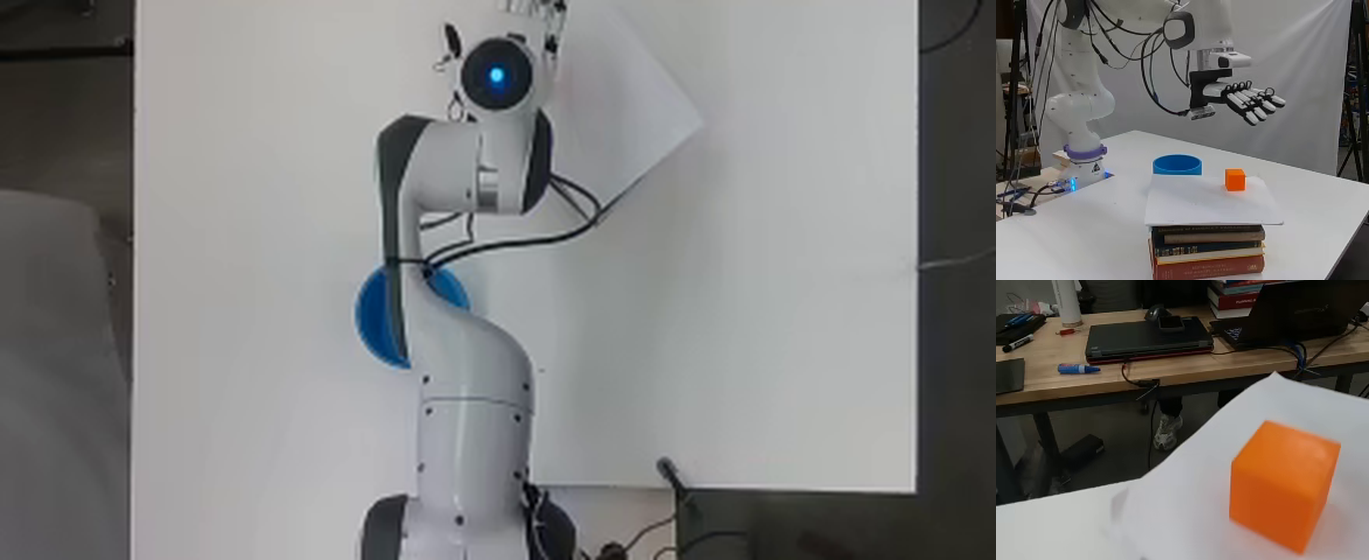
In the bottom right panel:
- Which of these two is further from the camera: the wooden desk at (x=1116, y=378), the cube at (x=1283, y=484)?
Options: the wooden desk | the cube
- the wooden desk
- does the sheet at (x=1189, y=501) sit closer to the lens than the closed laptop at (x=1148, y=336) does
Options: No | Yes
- Yes
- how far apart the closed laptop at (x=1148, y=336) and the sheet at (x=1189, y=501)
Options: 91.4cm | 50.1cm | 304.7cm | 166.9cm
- 91.4cm
